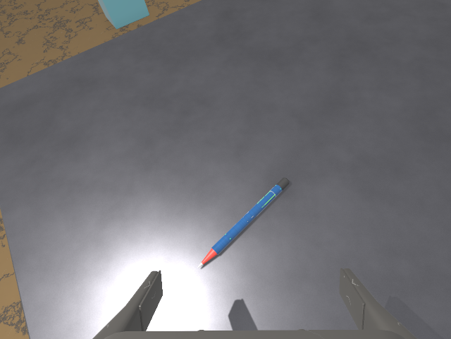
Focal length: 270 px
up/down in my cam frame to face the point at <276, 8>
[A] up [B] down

[A] up

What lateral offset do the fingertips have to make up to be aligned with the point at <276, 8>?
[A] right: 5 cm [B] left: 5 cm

[A] right: 5 cm

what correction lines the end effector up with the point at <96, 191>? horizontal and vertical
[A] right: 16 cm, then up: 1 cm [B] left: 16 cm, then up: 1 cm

[B] left: 16 cm, then up: 1 cm

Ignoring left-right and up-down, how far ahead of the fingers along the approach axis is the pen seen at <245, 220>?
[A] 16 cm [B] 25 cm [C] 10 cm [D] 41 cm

[C] 10 cm

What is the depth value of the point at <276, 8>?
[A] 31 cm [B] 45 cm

[B] 45 cm

